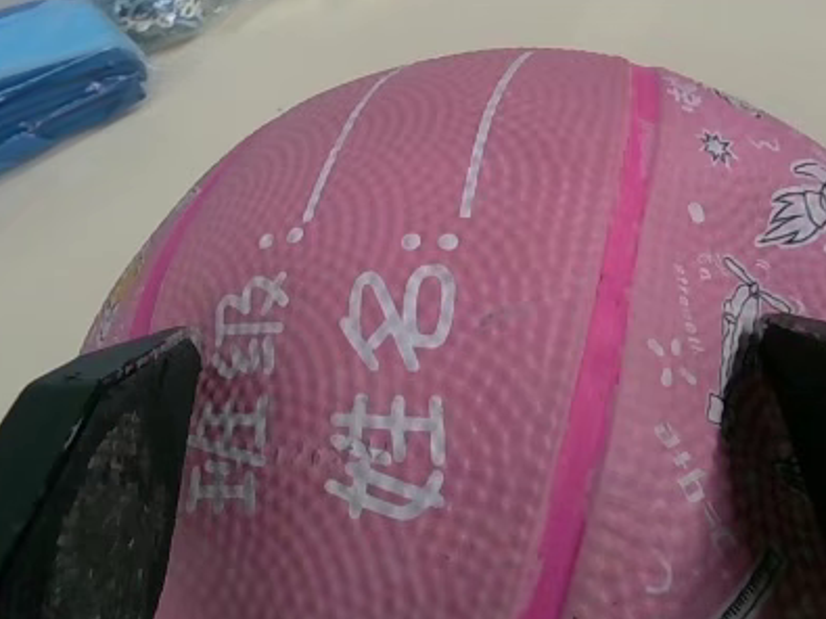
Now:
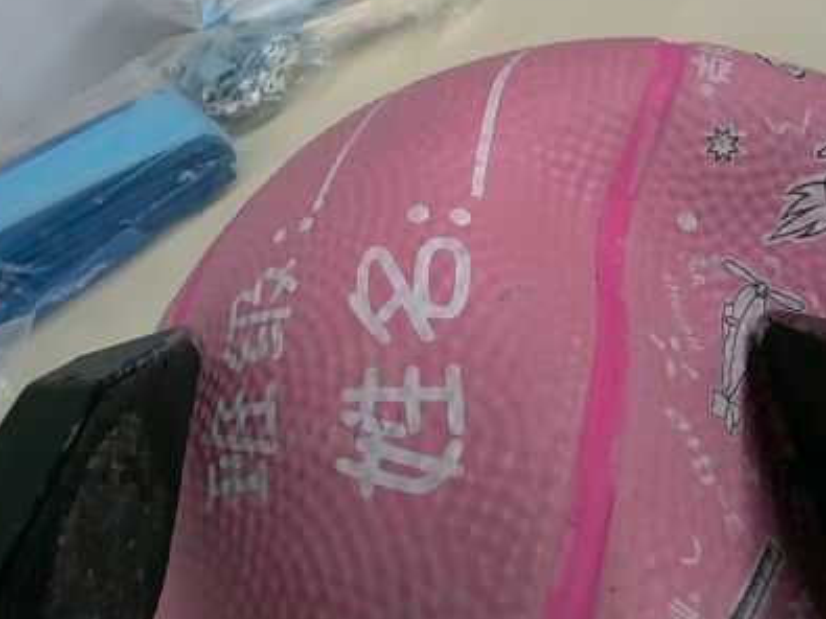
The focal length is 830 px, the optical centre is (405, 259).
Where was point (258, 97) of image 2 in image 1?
[173, 19]
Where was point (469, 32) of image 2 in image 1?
out of view
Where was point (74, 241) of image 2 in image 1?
out of view
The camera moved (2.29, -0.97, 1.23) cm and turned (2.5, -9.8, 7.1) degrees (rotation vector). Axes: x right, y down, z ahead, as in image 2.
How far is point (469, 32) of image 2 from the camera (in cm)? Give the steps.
Same point in image 1: out of view, so can't triangulate
Depth by eye ≈ 52.6 cm
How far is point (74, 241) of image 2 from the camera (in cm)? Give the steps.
Same point in image 1: out of view, so can't triangulate
Depth by eye ≈ 44.1 cm
